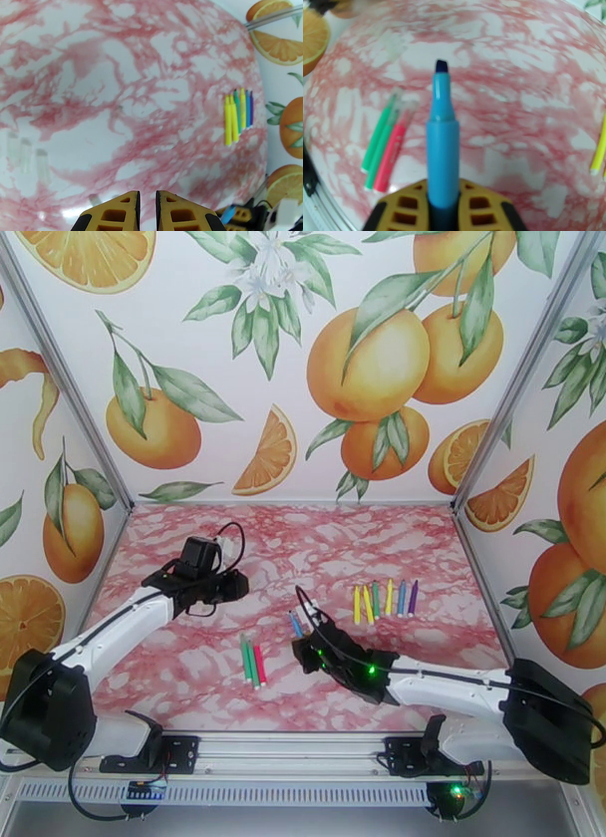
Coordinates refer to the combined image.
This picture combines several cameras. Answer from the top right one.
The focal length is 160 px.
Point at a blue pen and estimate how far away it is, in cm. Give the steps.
Pixel: (443, 144)
Opposite edges: (426, 145), (459, 145)
Span in pixels = 459 − 426 = 33 px
True span ≈ 1.3 cm
Distance from the camera = focal length × true span ÷ span in pixels = 160 × 1.3 ÷ 33 = 6.3 cm
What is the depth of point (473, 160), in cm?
17.3
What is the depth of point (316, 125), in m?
0.261
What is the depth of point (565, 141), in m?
0.151
